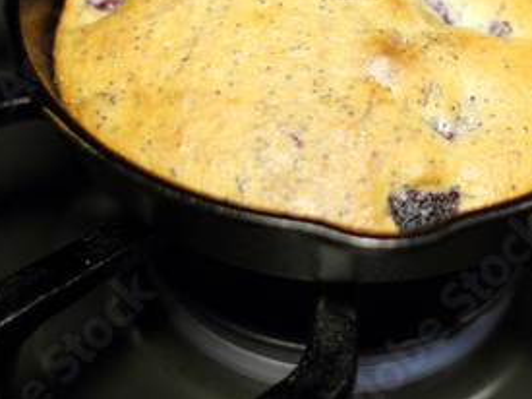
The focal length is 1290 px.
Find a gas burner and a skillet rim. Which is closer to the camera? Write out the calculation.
Gas burner: pixel (285, 312), depth: about 41.7 cm
Skillet rim: pixel (285, 219), depth: about 35.5 cm
Comparison: 35.5 < 41.7
Closer: skillet rim
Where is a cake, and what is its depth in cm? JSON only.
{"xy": [341, 49], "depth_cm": 42.6}
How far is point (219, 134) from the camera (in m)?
0.406
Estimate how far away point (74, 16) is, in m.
0.469
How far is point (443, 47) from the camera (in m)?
0.438
